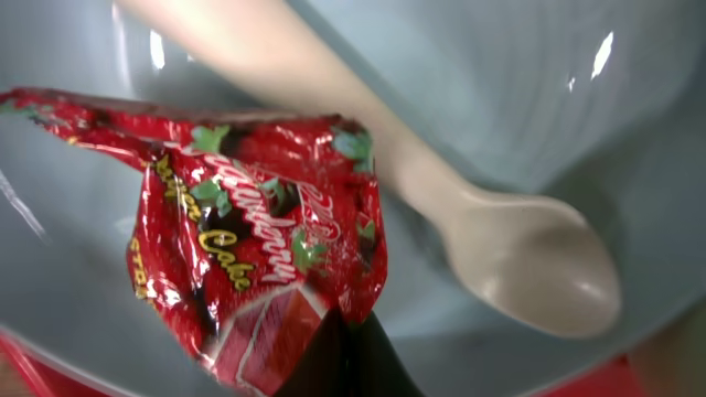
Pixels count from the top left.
Getting the TCP in line with the light blue plate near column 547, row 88 takes 0.045 metres right and 0.059 metres up.
Distance from the claw tips to the red wrapper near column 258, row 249 is estimated at 0.036 metres.
Getting the TCP in line with the white spoon takes 0.046 metres right and 0.019 metres up.
Counting only the direction the gripper points, the white spoon is ahead of the jaw tips by 0.006 metres.
